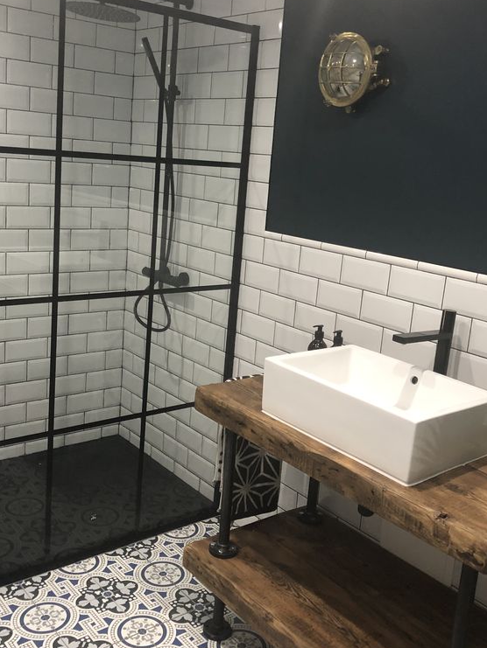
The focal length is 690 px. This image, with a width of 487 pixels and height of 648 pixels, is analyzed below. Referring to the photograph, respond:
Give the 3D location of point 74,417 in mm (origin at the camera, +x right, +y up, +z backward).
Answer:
(-708, -390, -2860)

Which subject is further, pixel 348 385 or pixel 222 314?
pixel 222 314

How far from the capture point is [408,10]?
2366mm

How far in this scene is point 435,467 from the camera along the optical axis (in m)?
1.87

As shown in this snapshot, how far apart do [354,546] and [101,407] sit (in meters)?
1.18

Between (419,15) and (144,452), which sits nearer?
(419,15)

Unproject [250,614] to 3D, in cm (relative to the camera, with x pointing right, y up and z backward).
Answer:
(2, -95, -228)

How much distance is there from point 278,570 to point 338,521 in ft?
1.52

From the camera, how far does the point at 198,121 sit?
291 centimetres

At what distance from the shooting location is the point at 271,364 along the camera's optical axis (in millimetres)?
2168

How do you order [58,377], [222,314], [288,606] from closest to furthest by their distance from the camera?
[288,606]
[58,377]
[222,314]

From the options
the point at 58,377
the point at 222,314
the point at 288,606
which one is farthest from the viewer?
the point at 222,314

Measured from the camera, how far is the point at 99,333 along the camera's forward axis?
285 cm

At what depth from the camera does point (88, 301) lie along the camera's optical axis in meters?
2.77

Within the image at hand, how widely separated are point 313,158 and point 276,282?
0.57 meters

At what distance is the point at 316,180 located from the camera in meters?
2.79

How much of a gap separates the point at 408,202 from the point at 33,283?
1426mm

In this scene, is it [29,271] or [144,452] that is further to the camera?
[144,452]

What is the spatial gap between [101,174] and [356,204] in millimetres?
1000

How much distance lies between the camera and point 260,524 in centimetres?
278

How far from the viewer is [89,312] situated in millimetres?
2787

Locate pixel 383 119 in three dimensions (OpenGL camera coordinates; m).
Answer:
(0.51, 0.75, -2.49)

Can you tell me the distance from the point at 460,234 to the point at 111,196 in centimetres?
133
